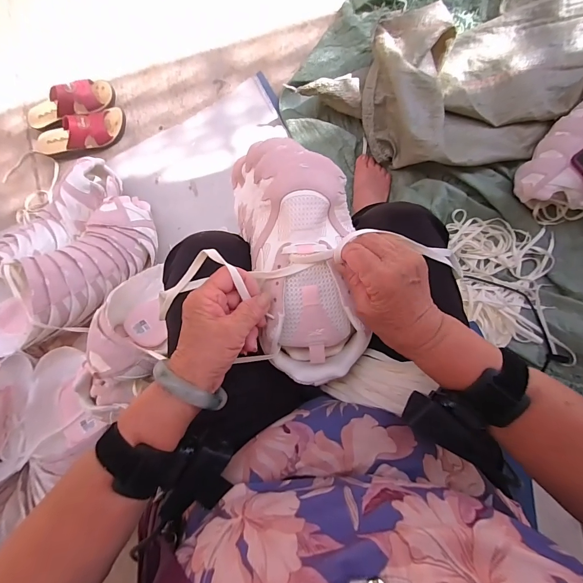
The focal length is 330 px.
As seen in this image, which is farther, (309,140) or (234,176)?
(309,140)

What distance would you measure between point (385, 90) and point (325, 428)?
2.190 ft

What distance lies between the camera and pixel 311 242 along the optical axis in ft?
1.077

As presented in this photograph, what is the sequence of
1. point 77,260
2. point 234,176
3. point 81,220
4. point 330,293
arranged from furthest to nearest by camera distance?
point 81,220, point 77,260, point 234,176, point 330,293

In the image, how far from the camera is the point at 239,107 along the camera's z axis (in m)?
0.794

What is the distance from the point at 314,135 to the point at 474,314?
1.761 ft

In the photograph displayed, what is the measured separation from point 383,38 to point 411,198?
330 millimetres

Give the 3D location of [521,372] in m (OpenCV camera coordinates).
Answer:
(0.177, 0.060, 0.262)

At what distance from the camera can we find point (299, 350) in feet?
1.183

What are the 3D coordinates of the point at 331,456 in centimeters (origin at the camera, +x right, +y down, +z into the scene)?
(3.5, 14.5, 30.6)

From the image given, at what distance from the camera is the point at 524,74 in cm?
67.1

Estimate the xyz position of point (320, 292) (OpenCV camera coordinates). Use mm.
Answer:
(28, -2, 327)

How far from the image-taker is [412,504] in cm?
23.1

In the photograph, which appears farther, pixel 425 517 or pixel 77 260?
pixel 77 260

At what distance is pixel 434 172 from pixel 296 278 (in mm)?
570

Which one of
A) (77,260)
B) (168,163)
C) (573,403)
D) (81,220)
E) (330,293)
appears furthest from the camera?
(168,163)

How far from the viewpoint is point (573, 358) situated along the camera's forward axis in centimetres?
71.7

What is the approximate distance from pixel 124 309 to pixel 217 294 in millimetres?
349

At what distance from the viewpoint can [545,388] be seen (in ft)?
0.835

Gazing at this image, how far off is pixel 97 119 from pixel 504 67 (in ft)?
3.108

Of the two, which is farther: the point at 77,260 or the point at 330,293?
the point at 77,260

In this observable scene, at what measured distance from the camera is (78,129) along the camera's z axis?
2.484ft

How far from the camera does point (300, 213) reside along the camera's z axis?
1.057 ft
